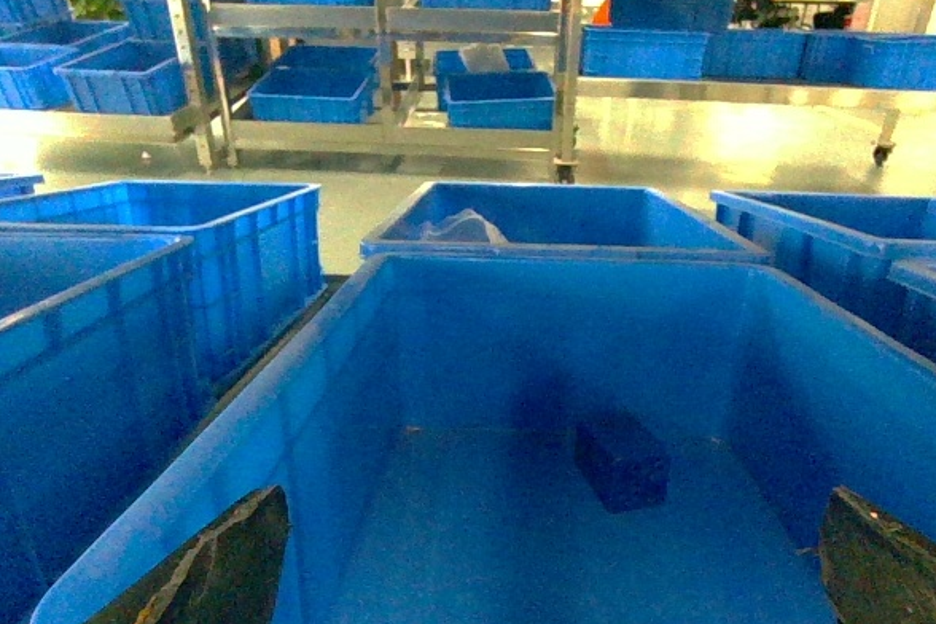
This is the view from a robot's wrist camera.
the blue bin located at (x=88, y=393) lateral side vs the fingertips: left
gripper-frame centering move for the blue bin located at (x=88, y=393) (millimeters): 269 to the left, 150 down
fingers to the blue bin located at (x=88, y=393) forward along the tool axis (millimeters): 273
